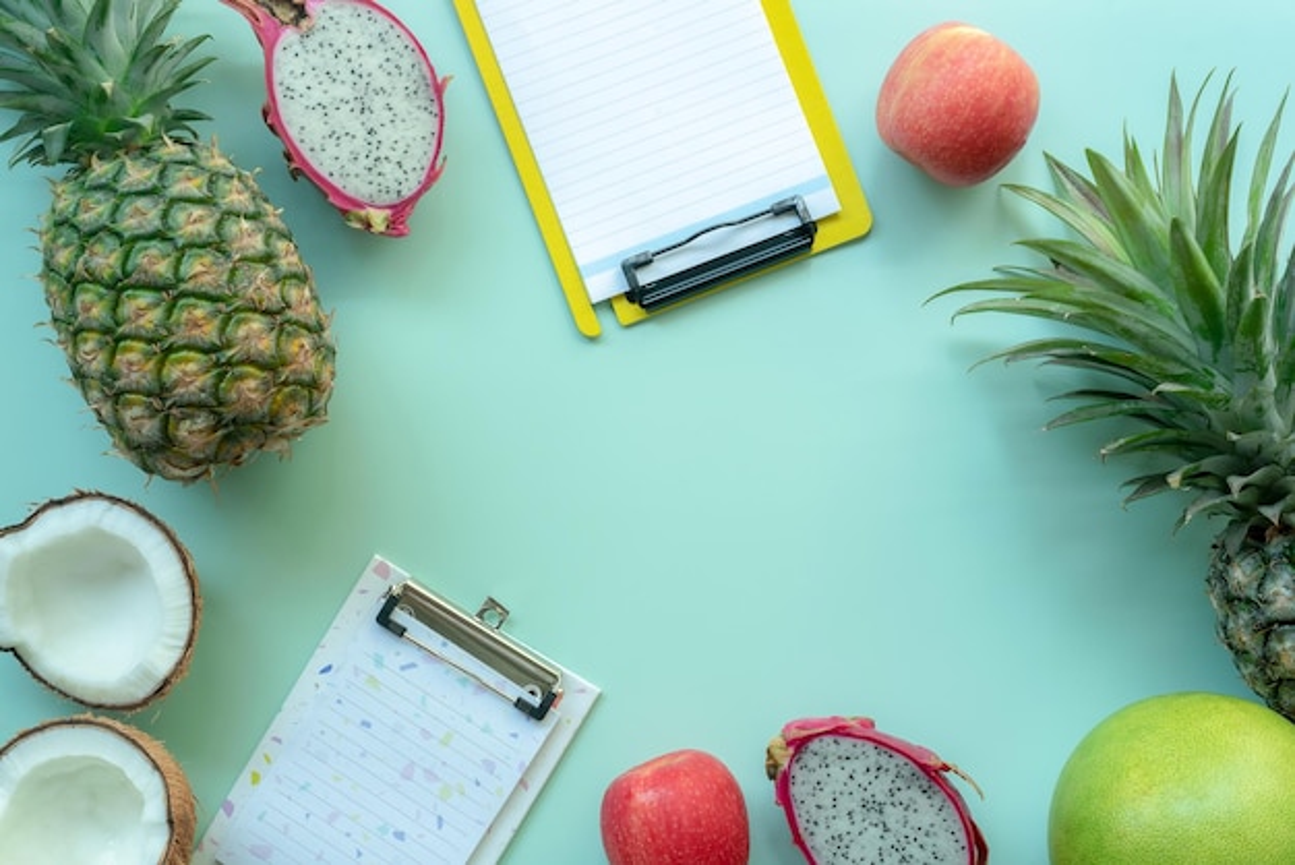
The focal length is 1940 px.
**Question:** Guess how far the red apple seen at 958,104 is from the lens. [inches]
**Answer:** 36.2 in.

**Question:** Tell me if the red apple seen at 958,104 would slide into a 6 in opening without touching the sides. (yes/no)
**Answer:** Yes.

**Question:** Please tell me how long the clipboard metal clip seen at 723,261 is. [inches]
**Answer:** 3.9 in.

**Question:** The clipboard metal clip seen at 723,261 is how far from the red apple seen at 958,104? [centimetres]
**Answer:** 13.9 cm.

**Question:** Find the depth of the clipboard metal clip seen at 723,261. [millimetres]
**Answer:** 968 mm.

